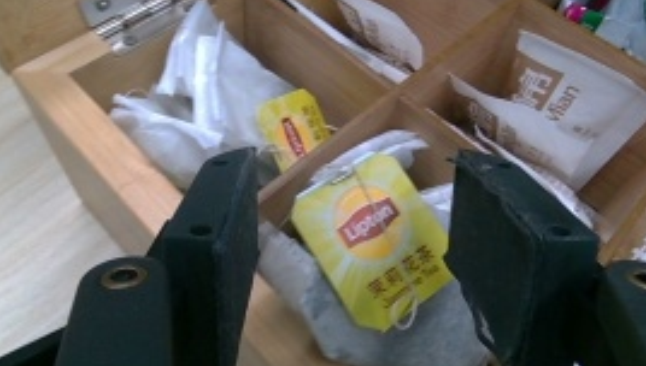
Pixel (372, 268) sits 0.110 m from the camera.
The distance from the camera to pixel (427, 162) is 0.158 m.
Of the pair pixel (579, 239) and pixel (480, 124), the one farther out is pixel (480, 124).
